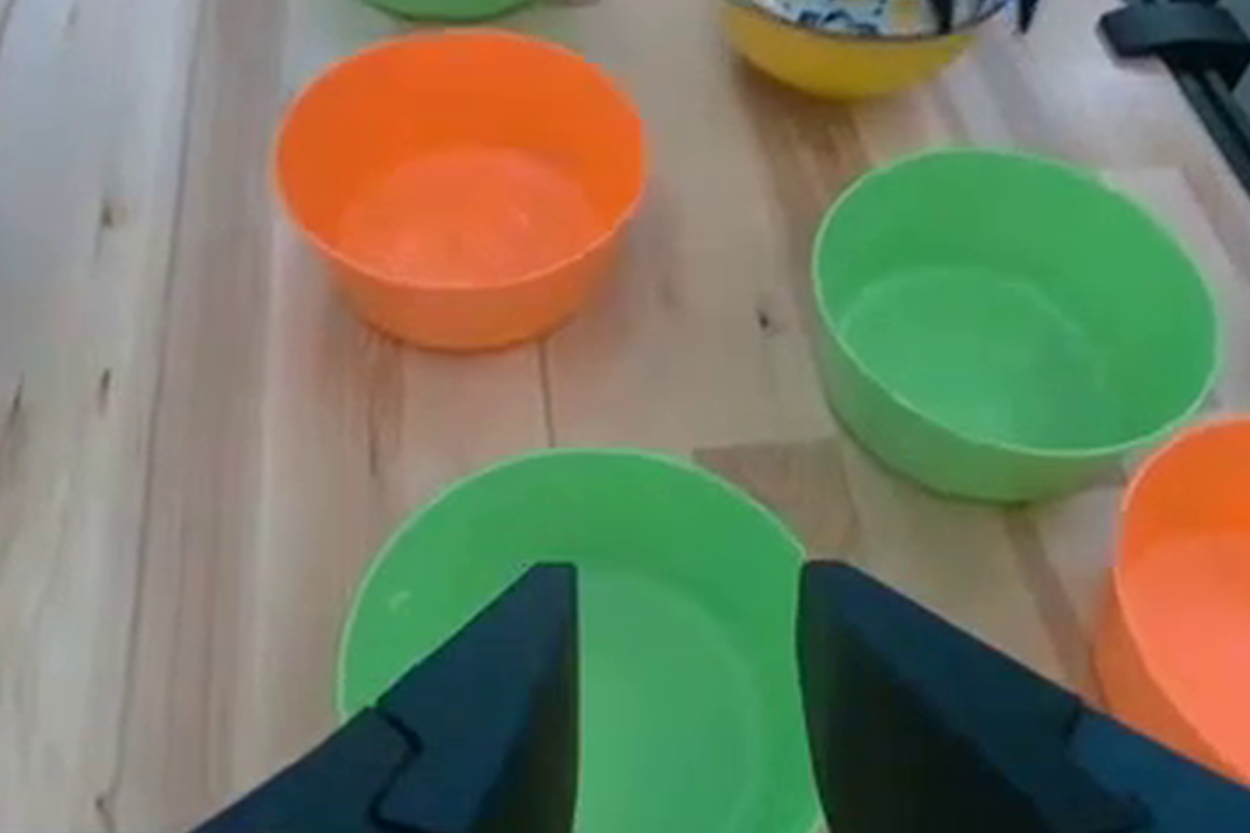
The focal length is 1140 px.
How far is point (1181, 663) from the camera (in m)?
0.31
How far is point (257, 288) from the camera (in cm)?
38.3
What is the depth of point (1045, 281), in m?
0.38
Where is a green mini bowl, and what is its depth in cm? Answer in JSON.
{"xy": [1017, 306], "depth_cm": 38.8}
